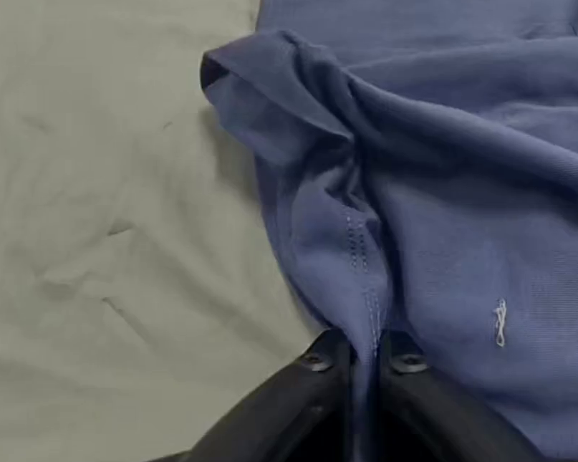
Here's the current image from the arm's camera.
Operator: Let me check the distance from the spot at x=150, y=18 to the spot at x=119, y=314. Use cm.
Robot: 16.7
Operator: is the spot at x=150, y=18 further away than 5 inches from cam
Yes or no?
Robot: Yes
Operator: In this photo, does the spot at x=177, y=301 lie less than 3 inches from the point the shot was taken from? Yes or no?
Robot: No
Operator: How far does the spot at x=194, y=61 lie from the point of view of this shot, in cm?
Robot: 17.2
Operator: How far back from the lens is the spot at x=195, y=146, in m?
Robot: 0.150
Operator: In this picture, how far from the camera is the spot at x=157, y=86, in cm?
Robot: 16.9
